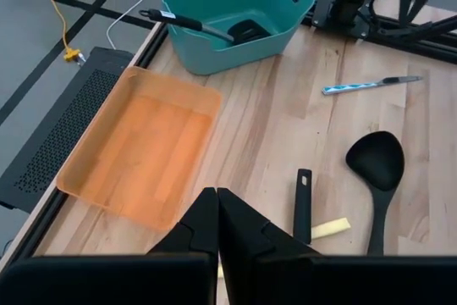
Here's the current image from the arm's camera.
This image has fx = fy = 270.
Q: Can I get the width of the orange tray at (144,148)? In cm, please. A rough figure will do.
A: Roughly 20 centimetres.
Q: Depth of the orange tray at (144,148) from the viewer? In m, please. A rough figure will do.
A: Roughly 0.50 metres.
